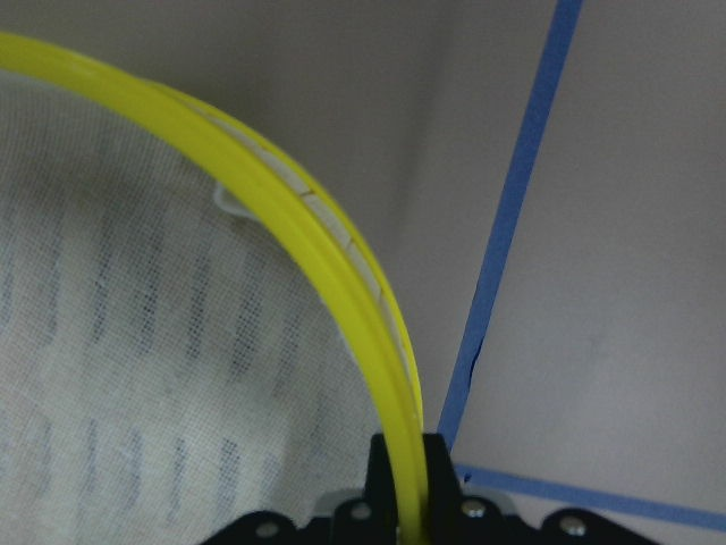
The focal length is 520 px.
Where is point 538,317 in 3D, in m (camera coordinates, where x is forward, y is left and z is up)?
(0.238, -0.077, -0.022)

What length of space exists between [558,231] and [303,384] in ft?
0.476

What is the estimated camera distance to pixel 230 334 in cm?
13.7

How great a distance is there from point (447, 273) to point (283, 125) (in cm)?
9.4

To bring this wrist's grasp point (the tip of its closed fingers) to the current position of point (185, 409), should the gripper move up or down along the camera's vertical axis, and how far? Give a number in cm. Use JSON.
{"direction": "up", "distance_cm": 2.2}

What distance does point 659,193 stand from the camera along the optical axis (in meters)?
0.229

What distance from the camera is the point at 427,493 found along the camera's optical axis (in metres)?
0.120

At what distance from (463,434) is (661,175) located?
14.7 centimetres

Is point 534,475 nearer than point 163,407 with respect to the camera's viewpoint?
No

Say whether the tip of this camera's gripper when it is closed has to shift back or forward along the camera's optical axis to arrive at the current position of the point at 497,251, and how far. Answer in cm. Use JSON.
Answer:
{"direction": "forward", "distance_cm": 7.1}

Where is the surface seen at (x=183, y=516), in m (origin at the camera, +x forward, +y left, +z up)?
(0.149, 0.053, -0.071)

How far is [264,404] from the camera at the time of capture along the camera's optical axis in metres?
0.140

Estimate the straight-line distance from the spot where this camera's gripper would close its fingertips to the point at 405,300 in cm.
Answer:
8.7

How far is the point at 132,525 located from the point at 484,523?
0.105 m

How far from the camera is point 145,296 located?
13.6 cm

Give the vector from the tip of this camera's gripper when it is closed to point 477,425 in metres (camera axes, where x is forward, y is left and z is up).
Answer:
(0.088, -0.040, -0.014)

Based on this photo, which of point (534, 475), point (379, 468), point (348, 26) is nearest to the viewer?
point (379, 468)

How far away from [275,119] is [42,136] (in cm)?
9.7

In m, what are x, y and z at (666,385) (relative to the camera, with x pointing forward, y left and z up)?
(0.250, -0.142, -0.056)

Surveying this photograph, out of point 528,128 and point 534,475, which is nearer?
point 528,128

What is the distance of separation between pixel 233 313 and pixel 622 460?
21.7 cm

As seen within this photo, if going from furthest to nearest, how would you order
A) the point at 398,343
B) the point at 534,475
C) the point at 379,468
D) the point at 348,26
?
1. the point at 534,475
2. the point at 348,26
3. the point at 379,468
4. the point at 398,343

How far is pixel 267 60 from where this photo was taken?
0.203 meters

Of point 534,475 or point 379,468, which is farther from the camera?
point 534,475

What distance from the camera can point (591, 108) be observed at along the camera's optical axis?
21.9cm

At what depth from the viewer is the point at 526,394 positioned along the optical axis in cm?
24.6

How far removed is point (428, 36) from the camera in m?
0.208
